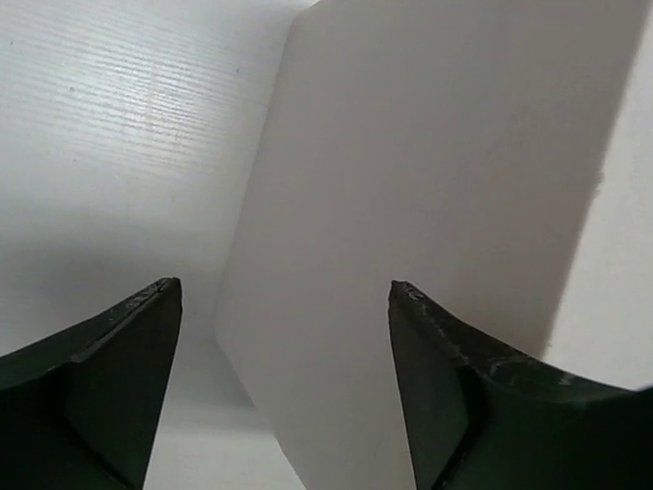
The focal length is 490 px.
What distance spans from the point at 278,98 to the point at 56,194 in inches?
6.44

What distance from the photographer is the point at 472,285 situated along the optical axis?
145mm

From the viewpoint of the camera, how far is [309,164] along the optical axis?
26.8 centimetres

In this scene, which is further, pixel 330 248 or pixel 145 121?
pixel 145 121

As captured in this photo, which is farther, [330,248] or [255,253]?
[255,253]

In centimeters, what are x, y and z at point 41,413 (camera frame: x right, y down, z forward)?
(-4.3, 2.5, 7.2)

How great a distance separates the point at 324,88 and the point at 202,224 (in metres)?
0.144

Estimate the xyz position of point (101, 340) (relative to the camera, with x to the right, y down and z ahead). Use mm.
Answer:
(-44, 19, 94)

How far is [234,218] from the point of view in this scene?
366 millimetres

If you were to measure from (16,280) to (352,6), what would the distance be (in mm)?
271

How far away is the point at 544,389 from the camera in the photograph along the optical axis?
0.070 meters

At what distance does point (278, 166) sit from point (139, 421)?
8.66 inches

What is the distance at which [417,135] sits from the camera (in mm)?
183

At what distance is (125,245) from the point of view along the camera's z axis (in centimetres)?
33.7

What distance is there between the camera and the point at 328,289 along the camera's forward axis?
22.1 centimetres

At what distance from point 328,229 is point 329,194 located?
1.8 cm

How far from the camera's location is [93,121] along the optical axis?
31.4cm

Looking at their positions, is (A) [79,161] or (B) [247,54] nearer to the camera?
(A) [79,161]

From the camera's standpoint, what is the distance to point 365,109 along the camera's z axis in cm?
22.2

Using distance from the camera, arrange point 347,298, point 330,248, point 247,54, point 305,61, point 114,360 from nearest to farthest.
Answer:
1. point 114,360
2. point 347,298
3. point 330,248
4. point 305,61
5. point 247,54

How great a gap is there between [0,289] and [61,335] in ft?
0.872

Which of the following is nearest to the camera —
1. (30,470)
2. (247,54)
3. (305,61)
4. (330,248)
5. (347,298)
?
(30,470)

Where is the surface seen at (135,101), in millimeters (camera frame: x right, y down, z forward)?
(-129, -97, 323)
